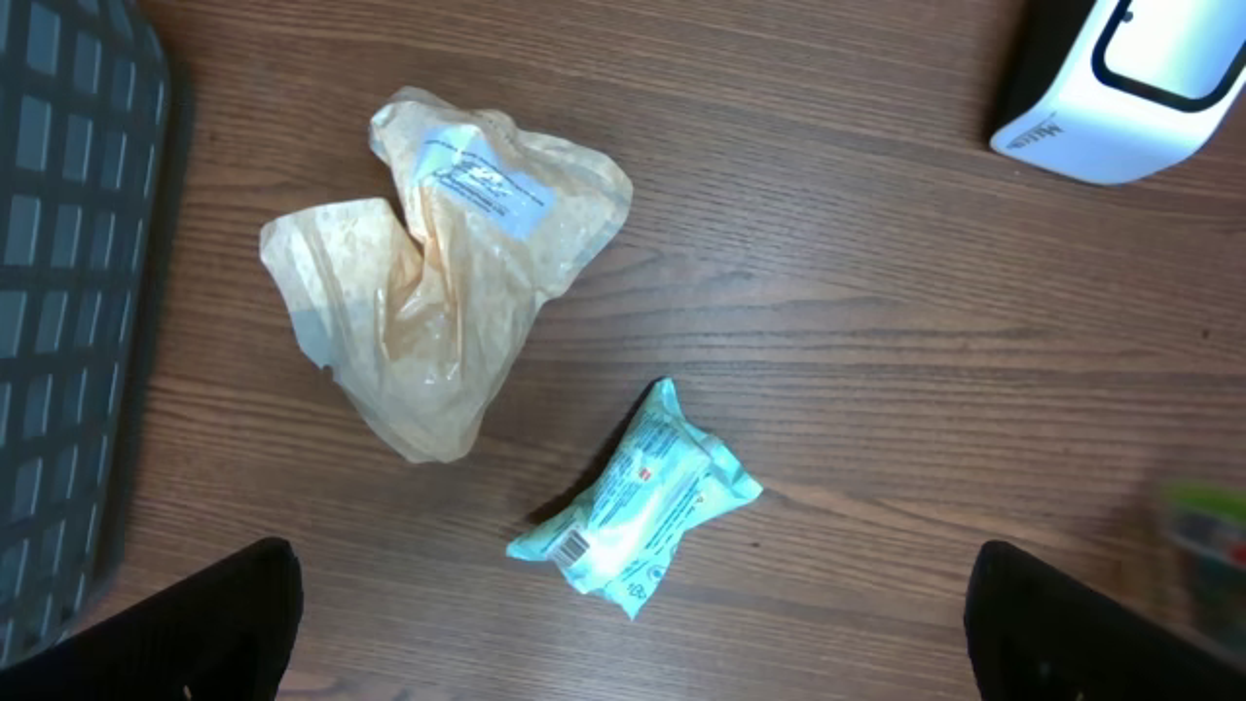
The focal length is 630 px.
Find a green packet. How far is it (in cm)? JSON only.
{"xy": [676, 479], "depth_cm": 34.2}
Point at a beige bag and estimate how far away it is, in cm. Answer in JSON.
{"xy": [413, 310], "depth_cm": 30.6}
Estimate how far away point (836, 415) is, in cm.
38.4
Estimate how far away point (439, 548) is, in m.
0.38
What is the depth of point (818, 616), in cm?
39.2
